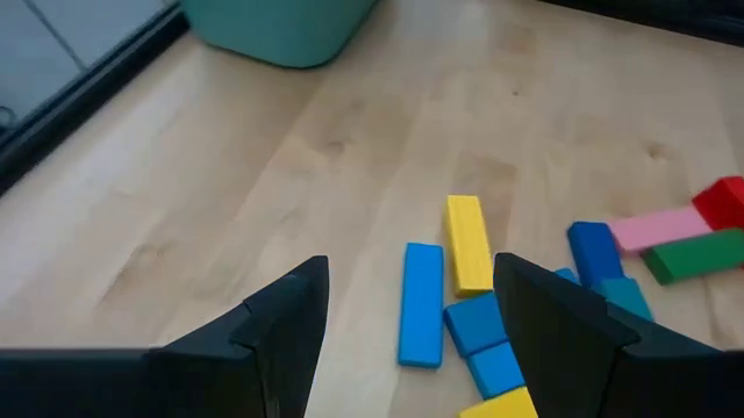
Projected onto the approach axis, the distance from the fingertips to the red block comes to 17 centimetres.
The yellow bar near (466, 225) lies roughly 16 centimetres from the fingertips.
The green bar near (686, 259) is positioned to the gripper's right.
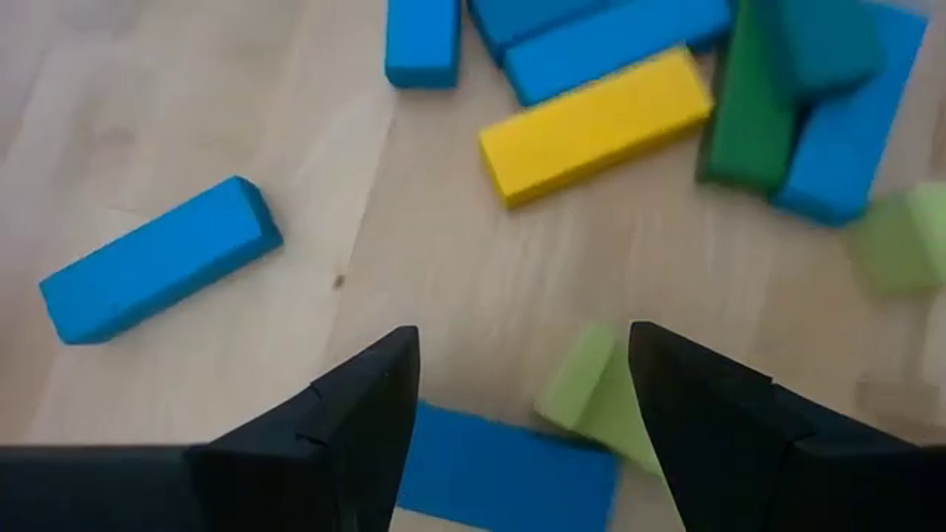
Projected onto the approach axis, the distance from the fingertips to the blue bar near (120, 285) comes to 5 centimetres.
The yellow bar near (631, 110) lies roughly 9 centimetres from the fingertips.
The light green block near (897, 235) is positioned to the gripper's right.
